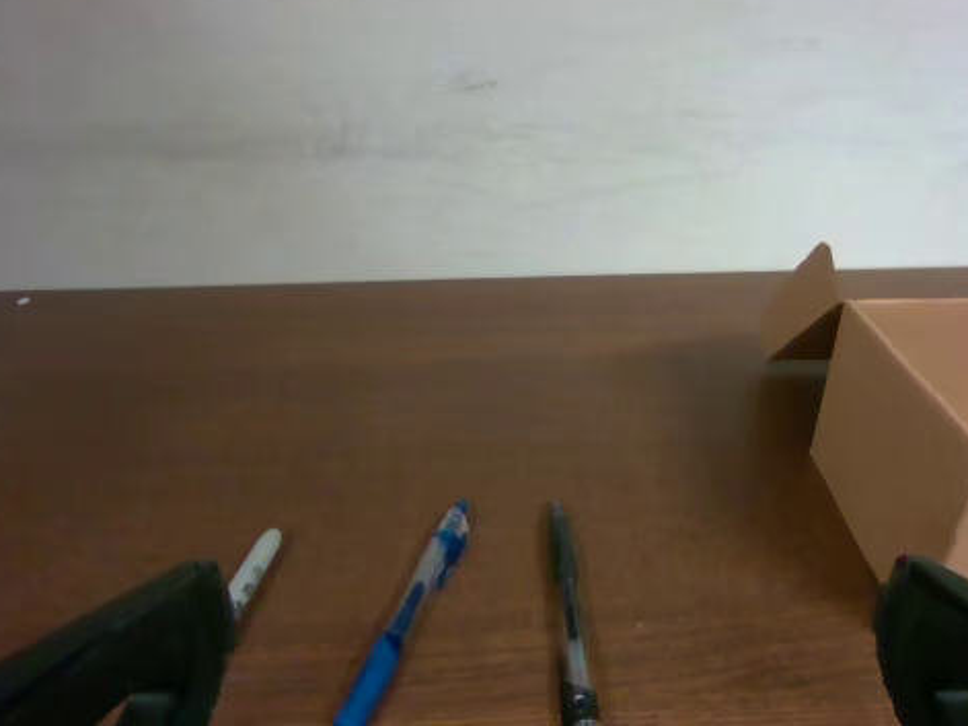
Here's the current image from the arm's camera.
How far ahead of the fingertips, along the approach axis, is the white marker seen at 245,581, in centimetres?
15.6 cm
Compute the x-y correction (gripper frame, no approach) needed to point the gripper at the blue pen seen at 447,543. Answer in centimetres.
5.7 cm to the left; 15.2 cm down
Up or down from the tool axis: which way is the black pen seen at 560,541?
down
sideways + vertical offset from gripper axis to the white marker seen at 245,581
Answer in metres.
0.145 m to the left; 0.152 m down
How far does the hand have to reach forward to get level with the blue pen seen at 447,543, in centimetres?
18.1 cm
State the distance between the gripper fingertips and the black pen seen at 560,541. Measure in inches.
9.4 in
